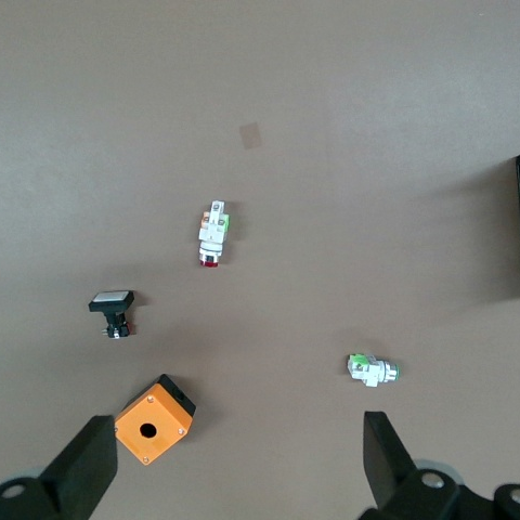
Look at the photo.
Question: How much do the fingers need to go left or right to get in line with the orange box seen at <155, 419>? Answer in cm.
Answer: left 13.3 centimetres

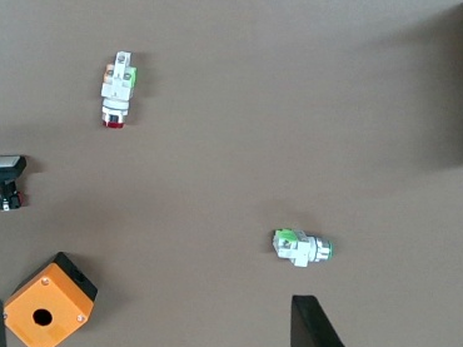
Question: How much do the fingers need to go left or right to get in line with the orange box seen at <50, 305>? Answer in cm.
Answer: left 13.3 centimetres

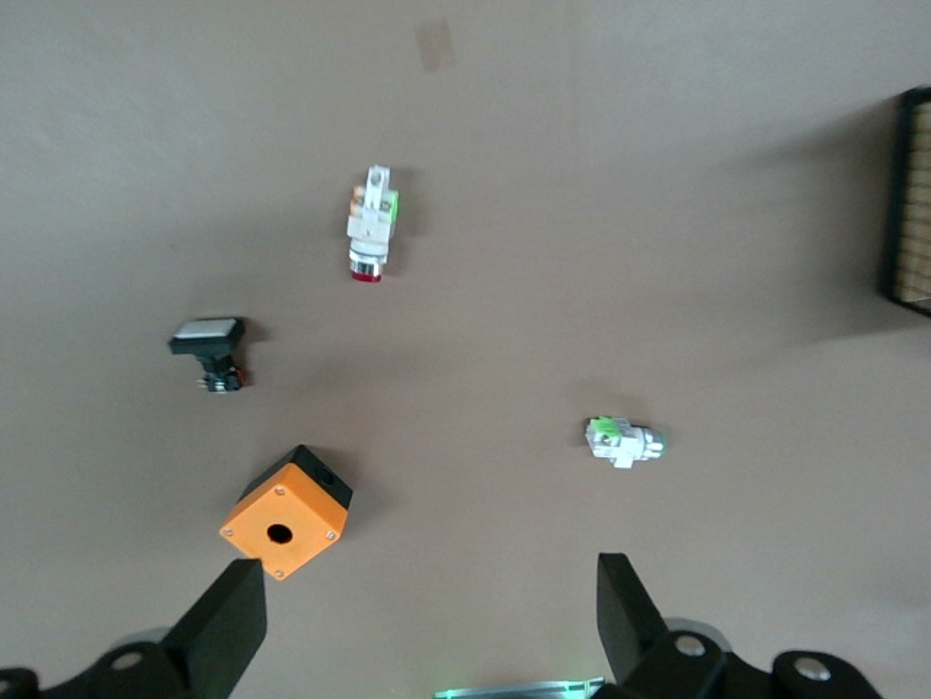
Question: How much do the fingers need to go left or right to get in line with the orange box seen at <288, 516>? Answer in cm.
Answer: left 13.8 centimetres

